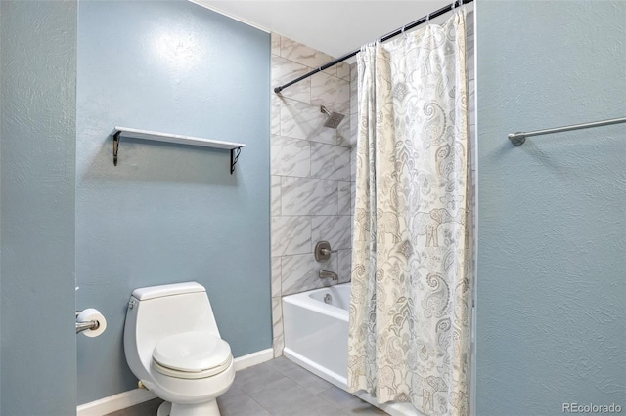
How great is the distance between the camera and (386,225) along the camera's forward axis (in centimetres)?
186

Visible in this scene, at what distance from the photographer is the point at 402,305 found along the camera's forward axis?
6.00 feet

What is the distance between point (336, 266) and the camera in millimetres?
3104

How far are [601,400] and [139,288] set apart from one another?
7.08 ft

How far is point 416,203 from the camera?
1.76 meters

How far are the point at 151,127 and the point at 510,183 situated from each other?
6.38ft

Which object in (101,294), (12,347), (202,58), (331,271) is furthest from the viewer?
(331,271)

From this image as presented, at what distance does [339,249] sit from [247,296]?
0.98 m

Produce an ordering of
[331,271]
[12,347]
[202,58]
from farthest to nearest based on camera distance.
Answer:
1. [331,271]
2. [202,58]
3. [12,347]

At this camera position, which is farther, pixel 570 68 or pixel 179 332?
pixel 179 332

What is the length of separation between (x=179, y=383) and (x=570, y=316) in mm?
1612

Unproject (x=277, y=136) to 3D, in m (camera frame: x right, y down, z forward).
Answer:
(-0.28, -0.56, 2.68)

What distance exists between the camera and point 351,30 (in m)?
2.64

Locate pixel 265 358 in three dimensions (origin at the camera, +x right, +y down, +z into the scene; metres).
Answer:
(-0.36, 1.14, 2.58)

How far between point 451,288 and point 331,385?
3.71 ft

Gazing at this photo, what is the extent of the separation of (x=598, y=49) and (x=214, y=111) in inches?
80.0

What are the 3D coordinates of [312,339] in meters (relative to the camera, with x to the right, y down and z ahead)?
(0.00, 0.93, 2.42)

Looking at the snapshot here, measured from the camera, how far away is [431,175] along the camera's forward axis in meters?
1.69

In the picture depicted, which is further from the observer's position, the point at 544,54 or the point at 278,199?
the point at 278,199

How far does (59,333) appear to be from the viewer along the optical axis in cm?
59

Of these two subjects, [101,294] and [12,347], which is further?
[101,294]

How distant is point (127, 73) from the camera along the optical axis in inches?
79.6

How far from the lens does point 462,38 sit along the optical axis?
1.59 meters
